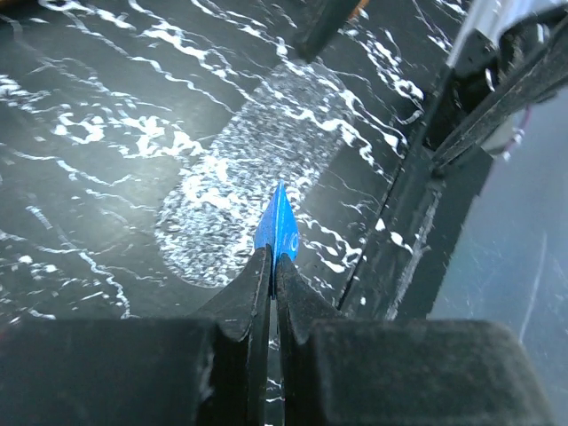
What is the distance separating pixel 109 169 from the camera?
0.339 metres

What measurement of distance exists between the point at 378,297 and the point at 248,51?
0.326 m

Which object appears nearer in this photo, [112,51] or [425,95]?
[112,51]

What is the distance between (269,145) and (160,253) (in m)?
0.164

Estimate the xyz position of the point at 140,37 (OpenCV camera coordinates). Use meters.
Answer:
(-0.142, -0.184, 0.357)

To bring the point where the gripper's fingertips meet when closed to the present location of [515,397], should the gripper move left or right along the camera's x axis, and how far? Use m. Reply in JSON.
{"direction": "right", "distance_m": 0.022}

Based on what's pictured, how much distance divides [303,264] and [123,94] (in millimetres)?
260

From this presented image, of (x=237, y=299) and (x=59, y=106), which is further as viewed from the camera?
(x=59, y=106)

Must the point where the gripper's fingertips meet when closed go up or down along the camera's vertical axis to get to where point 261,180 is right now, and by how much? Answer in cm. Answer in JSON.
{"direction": "up", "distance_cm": 5.7}

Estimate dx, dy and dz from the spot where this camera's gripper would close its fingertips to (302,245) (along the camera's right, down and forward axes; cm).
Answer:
(3.0, 1.5, 24.5)

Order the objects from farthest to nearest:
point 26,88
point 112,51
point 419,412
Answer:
1. point 112,51
2. point 26,88
3. point 419,412

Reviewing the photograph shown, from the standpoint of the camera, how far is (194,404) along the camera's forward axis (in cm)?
3.4

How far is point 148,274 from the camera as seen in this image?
13.50 inches

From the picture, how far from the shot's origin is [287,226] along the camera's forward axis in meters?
0.157

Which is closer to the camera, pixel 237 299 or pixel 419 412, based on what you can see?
pixel 419 412

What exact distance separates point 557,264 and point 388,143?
1.107 ft

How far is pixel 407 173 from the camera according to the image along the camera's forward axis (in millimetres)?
446

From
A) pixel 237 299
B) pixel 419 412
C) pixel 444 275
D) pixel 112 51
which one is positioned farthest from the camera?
pixel 444 275

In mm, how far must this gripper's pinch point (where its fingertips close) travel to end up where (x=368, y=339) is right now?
117

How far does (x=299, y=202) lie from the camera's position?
0.397 m

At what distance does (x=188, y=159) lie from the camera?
0.363 metres

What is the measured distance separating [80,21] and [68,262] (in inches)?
9.30

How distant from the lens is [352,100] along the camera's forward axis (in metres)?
0.428

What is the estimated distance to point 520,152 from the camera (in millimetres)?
511

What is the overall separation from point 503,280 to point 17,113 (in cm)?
61.2

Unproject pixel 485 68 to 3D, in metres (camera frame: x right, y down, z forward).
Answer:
(0.257, -0.181, 0.424)

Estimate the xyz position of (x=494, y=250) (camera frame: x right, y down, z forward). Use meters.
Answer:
(0.304, 0.049, 0.482)
